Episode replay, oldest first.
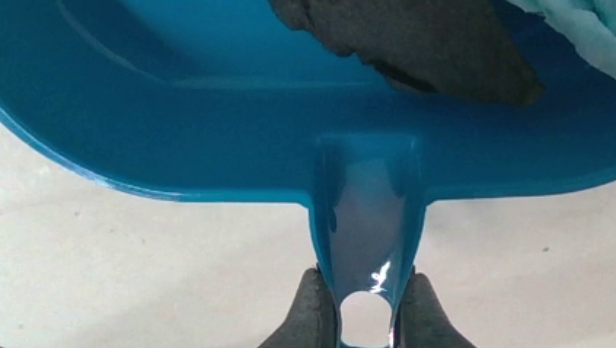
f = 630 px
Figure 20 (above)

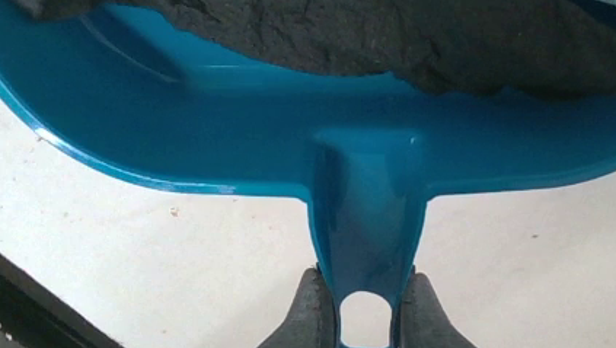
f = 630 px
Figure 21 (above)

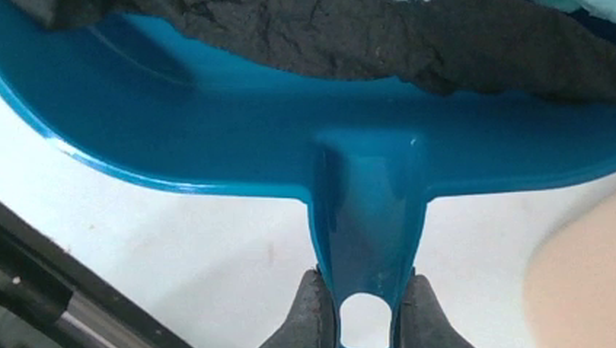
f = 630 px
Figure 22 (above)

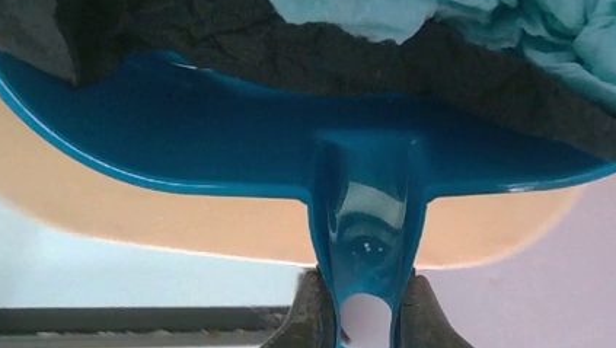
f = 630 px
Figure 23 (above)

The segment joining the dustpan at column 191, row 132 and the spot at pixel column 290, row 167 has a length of 1.8 cm.
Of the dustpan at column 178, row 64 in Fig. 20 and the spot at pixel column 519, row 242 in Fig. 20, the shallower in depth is the dustpan at column 178, row 64 in Fig. 20.
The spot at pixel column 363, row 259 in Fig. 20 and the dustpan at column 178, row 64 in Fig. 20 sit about 5.2 cm from each other.
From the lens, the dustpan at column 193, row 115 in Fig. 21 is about 11.6 cm away.
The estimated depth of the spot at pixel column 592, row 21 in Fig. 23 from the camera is 10.0 cm.
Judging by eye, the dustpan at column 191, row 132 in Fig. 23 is 11.0 cm from the camera.
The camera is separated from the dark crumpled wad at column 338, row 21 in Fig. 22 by 10.0 cm.
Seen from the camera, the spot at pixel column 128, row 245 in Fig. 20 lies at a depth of 18.7 cm.
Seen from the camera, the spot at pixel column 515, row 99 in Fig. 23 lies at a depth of 10.8 cm.
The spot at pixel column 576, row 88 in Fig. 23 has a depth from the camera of 10.5 cm.
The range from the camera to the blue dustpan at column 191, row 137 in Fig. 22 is 11.1 cm.
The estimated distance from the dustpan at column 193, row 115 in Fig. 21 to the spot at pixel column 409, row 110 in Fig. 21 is 3.9 cm.
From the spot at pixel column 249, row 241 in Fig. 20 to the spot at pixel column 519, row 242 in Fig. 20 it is 8.3 cm.
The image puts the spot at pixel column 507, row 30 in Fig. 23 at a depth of 10.8 cm.
